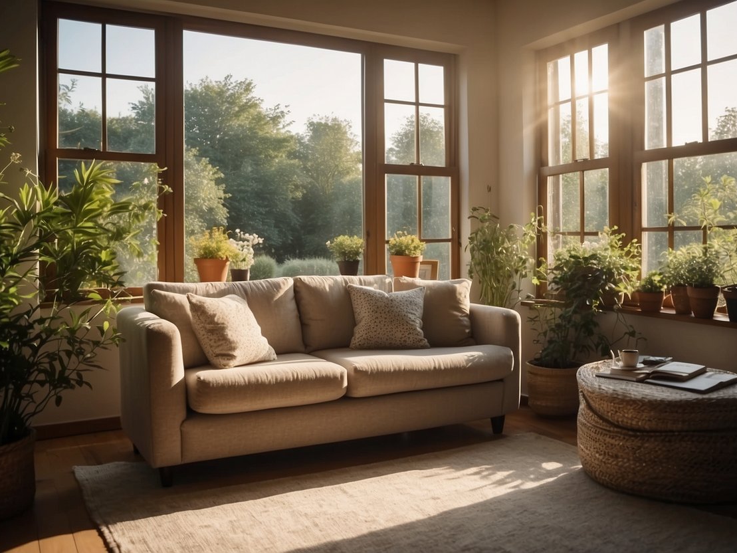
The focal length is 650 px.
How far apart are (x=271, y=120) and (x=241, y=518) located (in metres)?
2.87

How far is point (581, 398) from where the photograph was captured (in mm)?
3211

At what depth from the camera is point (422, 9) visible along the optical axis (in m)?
4.89

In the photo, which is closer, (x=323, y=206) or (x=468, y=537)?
(x=468, y=537)

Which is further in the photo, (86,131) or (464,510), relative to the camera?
(86,131)

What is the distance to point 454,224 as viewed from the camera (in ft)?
17.2

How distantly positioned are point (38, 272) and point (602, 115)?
376 cm

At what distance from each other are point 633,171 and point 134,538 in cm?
363

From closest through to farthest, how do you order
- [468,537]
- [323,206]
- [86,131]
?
[468,537] < [86,131] < [323,206]

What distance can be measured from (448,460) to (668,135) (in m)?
2.46

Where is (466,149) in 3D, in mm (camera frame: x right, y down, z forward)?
(770, -1002, 5135)

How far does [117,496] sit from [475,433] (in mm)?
2032

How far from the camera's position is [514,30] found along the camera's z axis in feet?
16.5

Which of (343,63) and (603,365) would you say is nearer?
(603,365)

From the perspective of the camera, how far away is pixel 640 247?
4266 mm

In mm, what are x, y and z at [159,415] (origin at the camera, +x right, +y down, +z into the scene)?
(-936, 625, 2944)

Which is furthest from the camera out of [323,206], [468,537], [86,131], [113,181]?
[323,206]

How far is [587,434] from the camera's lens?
306cm

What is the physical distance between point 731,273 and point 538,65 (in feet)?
7.40

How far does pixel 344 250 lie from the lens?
4557 mm

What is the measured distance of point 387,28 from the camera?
475cm

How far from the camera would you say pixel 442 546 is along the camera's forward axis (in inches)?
93.8

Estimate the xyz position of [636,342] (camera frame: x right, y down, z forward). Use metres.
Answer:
(1.71, 0.42, 4.13)
